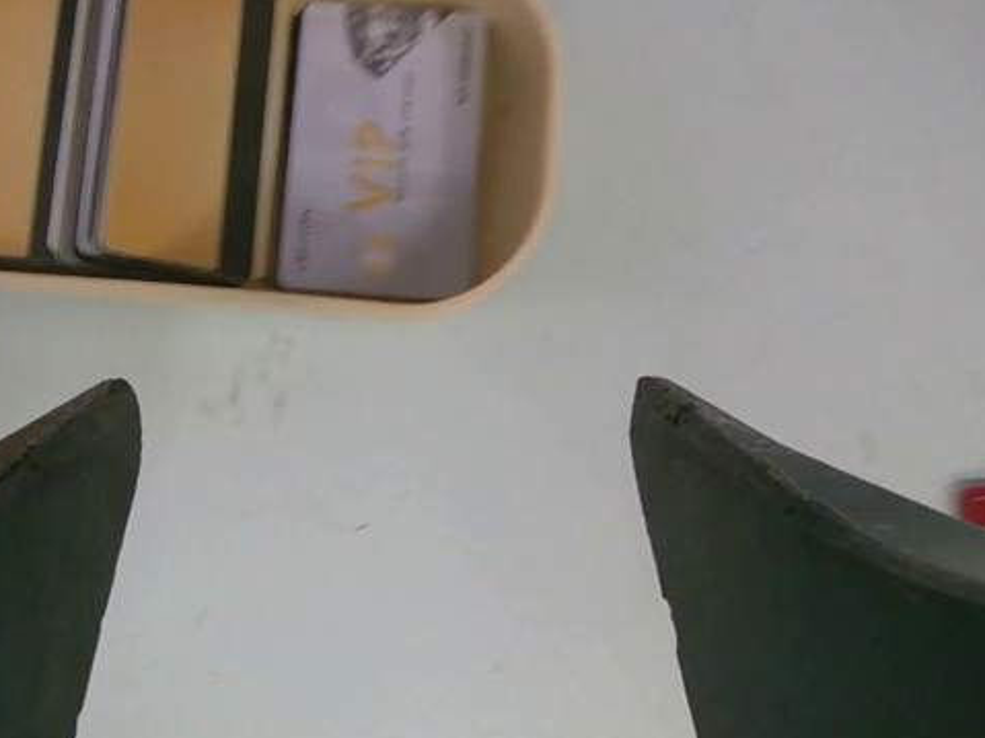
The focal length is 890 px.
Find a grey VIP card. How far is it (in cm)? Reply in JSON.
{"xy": [381, 159], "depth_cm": 25.4}
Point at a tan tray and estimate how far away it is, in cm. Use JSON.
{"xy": [535, 87], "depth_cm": 23.6}
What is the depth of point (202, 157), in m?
0.239
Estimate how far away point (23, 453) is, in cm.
10.8
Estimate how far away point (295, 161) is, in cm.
25.5
